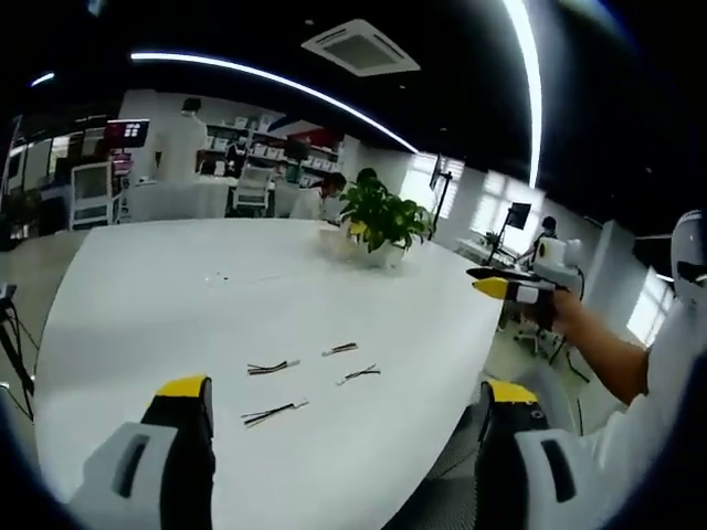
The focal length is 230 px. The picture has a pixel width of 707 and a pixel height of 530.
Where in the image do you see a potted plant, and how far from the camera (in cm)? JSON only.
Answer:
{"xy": [384, 220], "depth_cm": 82.4}

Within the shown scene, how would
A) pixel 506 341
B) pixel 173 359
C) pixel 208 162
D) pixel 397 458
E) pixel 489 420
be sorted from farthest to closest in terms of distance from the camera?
pixel 208 162
pixel 506 341
pixel 173 359
pixel 397 458
pixel 489 420

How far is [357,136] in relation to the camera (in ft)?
20.841

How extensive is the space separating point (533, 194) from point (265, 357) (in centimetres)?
589.8

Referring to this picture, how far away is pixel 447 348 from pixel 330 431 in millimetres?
379

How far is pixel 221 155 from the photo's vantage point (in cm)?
418.1

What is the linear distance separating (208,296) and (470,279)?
1.242 m

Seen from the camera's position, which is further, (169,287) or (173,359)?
(169,287)

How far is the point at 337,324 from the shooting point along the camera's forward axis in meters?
0.508

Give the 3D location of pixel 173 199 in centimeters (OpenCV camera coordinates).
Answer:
(-82.8, -35.2, 82.1)

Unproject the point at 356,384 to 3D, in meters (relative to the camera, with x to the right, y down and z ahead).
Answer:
(0.010, 0.185, 0.360)

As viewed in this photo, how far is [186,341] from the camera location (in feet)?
1.037

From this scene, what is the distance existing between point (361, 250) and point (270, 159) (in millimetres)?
5482

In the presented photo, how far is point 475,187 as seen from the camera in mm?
4717

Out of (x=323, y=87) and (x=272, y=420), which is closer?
(x=272, y=420)

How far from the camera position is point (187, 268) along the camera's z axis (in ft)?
1.697

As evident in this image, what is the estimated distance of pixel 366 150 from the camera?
6487mm

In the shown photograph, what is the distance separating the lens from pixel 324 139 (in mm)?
5959

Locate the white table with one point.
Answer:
[145, 298]
